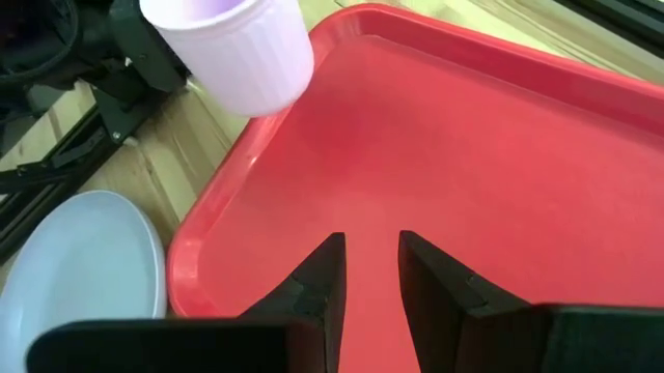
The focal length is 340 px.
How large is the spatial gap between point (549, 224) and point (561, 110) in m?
0.091

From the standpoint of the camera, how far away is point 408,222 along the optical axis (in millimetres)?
278

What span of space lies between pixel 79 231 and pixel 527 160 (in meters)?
0.503

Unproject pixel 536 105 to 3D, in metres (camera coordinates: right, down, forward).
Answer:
(0.157, -0.066, 0.266)

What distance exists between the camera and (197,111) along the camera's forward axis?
0.409 metres

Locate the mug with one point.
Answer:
(233,52)

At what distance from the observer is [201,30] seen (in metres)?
0.166

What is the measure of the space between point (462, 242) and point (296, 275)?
0.697 ft

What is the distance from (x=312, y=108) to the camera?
1.129 feet

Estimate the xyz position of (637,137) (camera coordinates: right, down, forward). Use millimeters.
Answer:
(211, -36, 235)

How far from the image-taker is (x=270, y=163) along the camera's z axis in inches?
13.56

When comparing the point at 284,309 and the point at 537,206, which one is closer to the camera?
the point at 284,309

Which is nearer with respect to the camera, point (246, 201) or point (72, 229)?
point (246, 201)

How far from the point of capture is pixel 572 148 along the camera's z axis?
0.814 ft

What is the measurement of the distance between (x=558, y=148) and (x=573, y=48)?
0.287 feet

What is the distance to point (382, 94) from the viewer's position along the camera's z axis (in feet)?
1.045

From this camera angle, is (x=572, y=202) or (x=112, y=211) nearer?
(x=572, y=202)

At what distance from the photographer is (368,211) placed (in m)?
0.292
